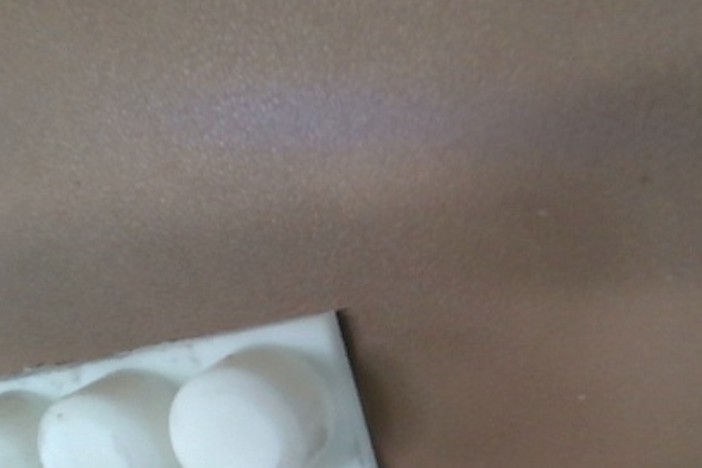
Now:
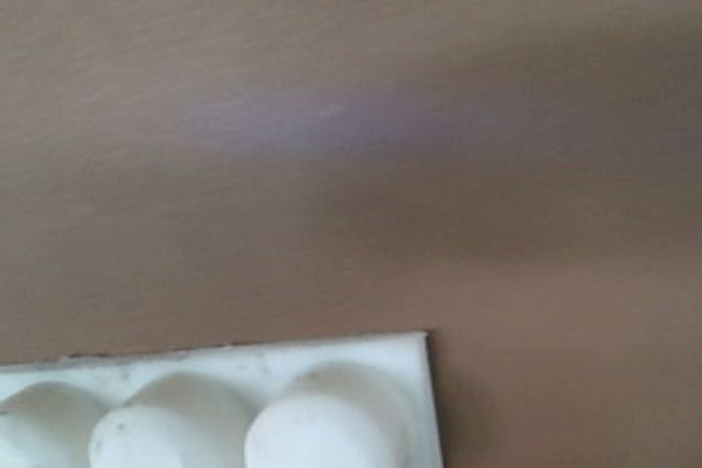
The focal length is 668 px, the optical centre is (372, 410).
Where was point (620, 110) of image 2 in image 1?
out of view
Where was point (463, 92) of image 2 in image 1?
out of view
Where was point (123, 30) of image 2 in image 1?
out of view
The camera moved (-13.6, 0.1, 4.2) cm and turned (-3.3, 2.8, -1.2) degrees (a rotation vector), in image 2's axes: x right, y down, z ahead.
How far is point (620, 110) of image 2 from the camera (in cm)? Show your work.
Match in image 1: out of view, so can't triangulate
Depth by eye ≈ 9.7 cm
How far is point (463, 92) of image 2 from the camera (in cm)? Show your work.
Match in image 1: out of view, so can't triangulate
Depth by eye ≈ 10.1 cm
